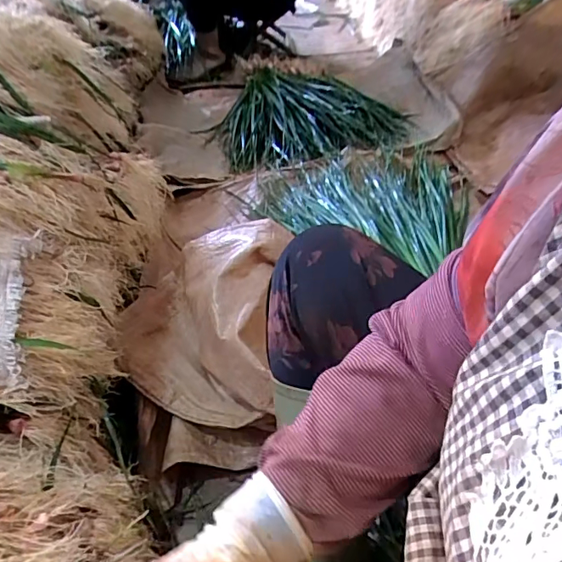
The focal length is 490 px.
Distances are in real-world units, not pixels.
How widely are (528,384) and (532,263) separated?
0.052 m

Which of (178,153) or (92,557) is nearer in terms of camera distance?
(92,557)

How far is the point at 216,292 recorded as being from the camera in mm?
669

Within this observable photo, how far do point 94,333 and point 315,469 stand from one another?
31.9 cm

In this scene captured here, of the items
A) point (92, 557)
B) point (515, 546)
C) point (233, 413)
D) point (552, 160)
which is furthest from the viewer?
point (233, 413)

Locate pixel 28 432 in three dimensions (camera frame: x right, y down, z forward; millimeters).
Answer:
(-246, 148, 474)

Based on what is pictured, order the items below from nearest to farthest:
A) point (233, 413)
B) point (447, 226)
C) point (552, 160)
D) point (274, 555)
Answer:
point (552, 160) < point (274, 555) < point (233, 413) < point (447, 226)

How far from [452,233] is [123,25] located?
2.698ft

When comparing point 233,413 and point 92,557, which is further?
point 233,413

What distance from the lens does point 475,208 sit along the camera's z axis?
106.9 centimetres

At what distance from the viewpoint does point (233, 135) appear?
1170mm

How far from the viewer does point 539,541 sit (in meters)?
0.176

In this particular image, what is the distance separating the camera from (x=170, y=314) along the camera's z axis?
0.783m

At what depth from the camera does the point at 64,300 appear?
1.687 feet

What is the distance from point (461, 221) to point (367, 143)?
0.296 meters

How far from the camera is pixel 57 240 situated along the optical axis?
53.4 centimetres

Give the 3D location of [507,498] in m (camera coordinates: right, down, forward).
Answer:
(0.092, 0.088, 0.198)

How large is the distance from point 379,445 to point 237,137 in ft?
3.169

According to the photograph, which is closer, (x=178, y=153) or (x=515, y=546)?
(x=515, y=546)

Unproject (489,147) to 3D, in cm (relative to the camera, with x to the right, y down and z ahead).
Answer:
(50.2, -32.2, 117.3)

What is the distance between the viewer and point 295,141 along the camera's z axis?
1108mm

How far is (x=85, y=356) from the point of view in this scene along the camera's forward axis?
0.509m

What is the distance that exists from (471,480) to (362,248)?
0.278m
